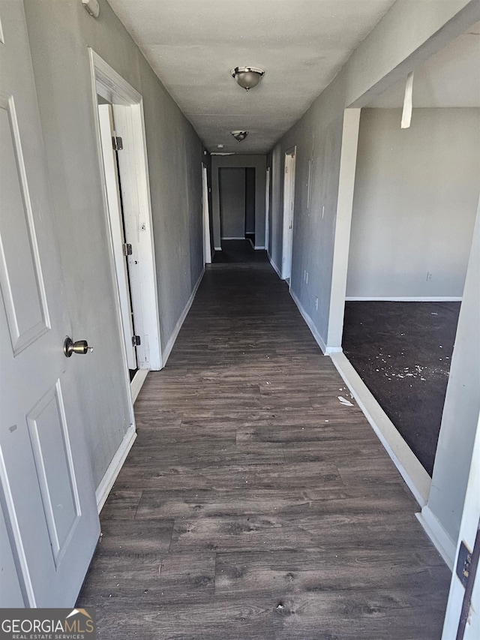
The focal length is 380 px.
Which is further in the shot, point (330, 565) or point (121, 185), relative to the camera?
point (121, 185)

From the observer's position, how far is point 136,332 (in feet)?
10.1

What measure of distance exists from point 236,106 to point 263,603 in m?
4.25

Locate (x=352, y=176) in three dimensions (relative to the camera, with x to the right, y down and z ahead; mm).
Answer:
(898, -1140, 3008)

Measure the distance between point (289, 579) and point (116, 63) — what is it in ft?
8.59

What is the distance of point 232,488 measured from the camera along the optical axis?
1.91 metres

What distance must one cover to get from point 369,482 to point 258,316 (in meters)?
2.82

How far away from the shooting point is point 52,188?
140 cm

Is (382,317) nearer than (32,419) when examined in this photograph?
No

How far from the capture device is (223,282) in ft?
21.1

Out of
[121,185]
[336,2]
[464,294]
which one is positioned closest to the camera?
[464,294]

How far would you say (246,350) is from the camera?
142 inches

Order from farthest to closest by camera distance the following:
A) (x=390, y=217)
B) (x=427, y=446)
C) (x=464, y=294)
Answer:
(x=390, y=217), (x=427, y=446), (x=464, y=294)

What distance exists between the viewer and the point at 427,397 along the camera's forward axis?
275 cm

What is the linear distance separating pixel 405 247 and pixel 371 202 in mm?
752

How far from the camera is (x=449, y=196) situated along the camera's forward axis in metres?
4.80

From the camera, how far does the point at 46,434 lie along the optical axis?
3.75ft

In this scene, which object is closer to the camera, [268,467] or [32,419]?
[32,419]

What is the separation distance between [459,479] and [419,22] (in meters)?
1.92

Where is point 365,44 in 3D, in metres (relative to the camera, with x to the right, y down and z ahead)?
(0.76, -1.67, 2.29)

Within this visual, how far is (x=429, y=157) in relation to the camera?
15.3ft

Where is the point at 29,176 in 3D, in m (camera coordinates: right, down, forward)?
(-0.59, -0.40, 1.06)

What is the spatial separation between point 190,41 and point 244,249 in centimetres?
774
